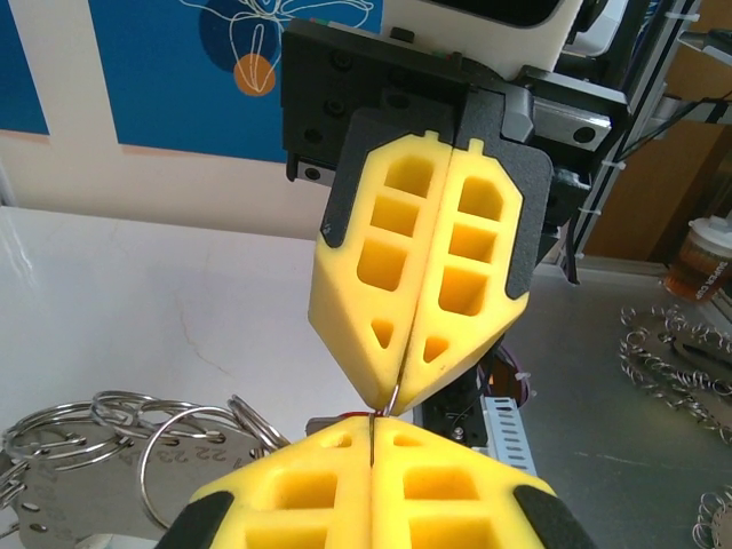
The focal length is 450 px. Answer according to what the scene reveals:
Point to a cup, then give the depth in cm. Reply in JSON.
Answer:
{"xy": [699, 257], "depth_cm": 73.8}

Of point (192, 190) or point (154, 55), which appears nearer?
point (154, 55)

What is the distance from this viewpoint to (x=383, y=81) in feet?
0.404

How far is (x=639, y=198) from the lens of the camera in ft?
3.244

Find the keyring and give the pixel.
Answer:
(390, 399)

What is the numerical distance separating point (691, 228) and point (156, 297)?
2.807 ft

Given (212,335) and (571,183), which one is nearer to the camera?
(571,183)

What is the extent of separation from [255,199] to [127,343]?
0.329m

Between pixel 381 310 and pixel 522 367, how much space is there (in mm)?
560

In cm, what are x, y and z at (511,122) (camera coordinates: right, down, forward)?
(3.7, -3.9, 11.5)

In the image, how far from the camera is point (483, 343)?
0.101 metres

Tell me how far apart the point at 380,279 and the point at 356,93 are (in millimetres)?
57

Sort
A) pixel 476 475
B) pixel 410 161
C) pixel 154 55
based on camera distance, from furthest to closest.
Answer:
pixel 154 55 → pixel 410 161 → pixel 476 475

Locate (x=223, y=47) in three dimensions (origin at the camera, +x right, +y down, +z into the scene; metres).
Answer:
(-0.208, -0.328, 0.648)

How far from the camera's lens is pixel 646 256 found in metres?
1.078

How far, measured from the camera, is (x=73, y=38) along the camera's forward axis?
64.8 centimetres

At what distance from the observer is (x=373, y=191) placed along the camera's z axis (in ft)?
0.346

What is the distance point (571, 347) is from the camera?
0.650m

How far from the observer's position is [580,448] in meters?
0.513
